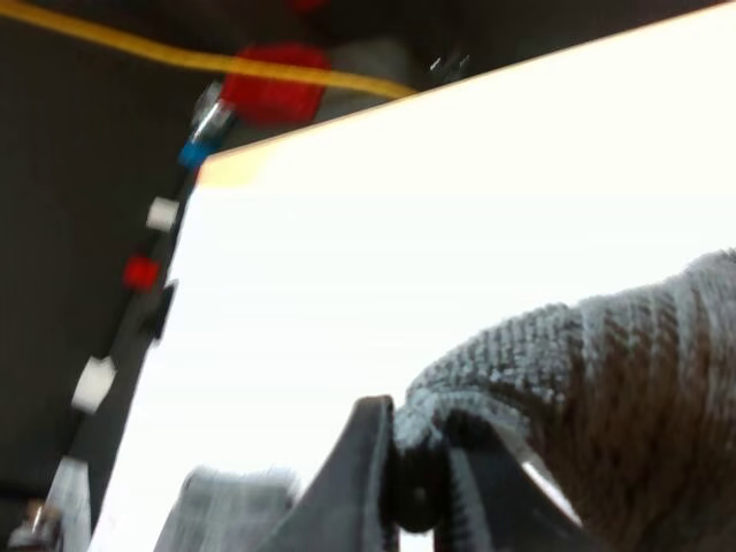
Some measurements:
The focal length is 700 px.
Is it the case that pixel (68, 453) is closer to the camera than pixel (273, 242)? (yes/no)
no

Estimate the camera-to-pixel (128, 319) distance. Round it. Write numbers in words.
one hundred twenty centimetres

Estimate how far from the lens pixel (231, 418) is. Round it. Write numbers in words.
sixty centimetres

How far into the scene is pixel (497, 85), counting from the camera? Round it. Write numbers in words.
fifty-five centimetres

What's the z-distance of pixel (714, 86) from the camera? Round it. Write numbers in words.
forty-four centimetres

